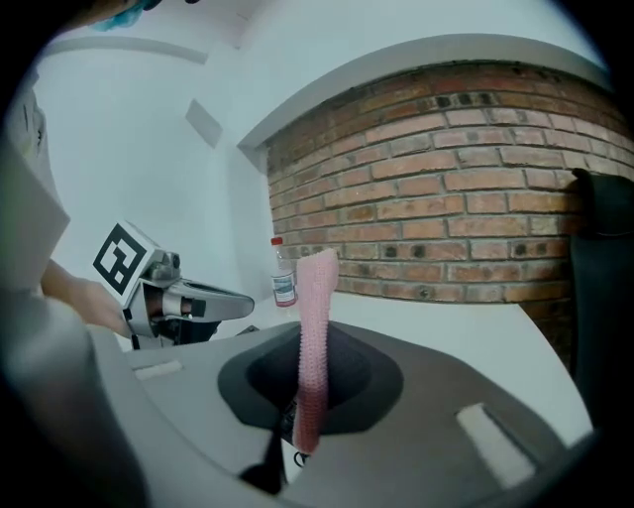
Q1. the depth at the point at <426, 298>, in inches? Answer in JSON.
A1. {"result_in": 14.3}

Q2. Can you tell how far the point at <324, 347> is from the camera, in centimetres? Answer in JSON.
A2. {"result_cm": 7.8}

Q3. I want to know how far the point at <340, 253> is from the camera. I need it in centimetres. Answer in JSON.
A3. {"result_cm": 50.6}

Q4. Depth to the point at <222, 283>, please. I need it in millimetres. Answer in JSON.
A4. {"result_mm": 530}

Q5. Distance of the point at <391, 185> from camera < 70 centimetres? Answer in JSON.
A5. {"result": true}

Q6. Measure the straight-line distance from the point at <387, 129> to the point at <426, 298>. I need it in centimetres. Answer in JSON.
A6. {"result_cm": 50.2}

